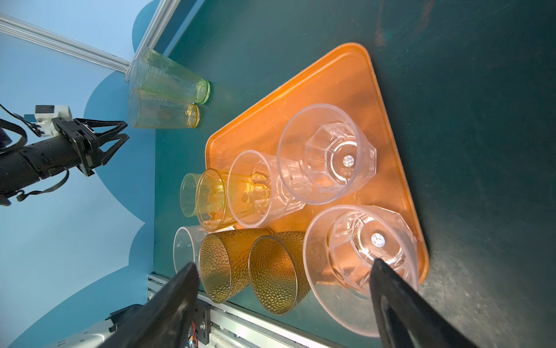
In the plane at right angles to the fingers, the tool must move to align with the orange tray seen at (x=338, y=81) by 0.083 metres right and 0.057 metres up.
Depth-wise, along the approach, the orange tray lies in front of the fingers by 0.217 metres.
